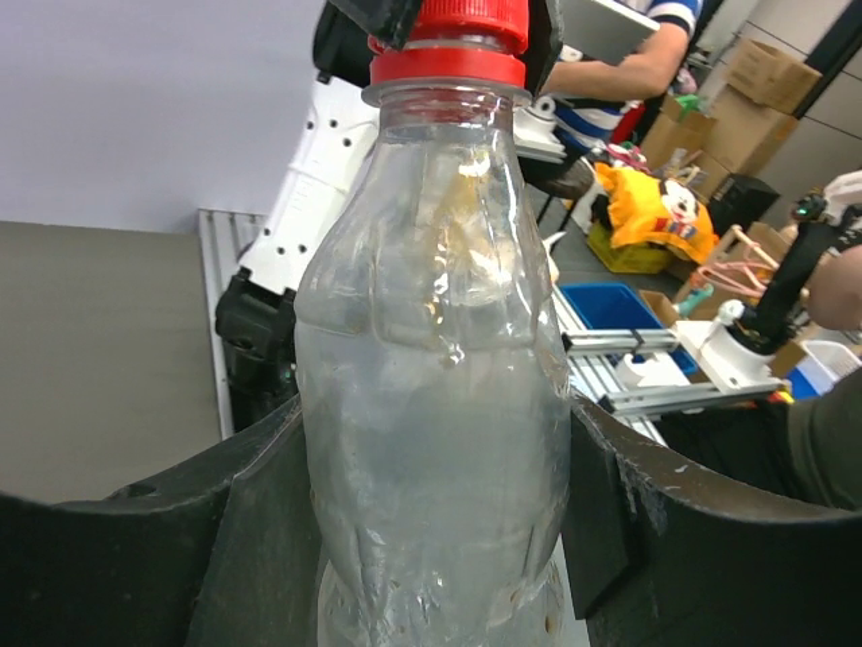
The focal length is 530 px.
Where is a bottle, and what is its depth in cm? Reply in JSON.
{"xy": [433, 370], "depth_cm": 9.2}
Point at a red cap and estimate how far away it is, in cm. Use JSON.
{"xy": [445, 19], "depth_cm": 8.7}
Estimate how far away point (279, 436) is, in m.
0.10
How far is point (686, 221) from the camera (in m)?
2.62
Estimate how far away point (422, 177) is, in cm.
9.7
